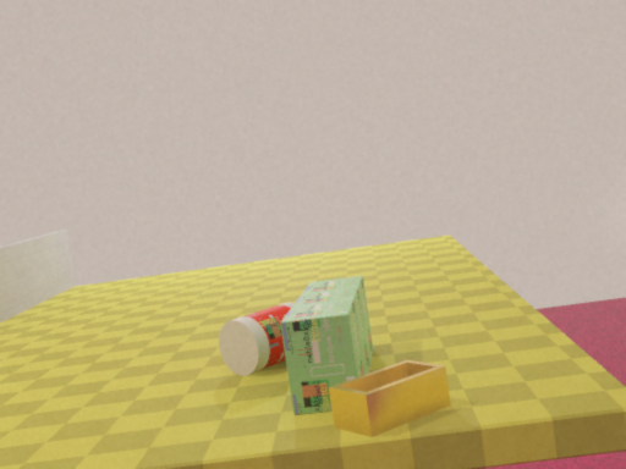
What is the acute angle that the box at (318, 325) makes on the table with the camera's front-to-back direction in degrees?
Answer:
7
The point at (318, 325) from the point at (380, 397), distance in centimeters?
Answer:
8.7
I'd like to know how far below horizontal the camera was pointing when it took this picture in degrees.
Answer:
5
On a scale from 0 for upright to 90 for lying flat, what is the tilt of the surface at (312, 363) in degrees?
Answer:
0
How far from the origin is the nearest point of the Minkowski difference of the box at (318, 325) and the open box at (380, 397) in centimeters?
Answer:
1.6
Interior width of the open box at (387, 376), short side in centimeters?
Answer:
3.2
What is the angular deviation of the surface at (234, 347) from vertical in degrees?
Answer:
0
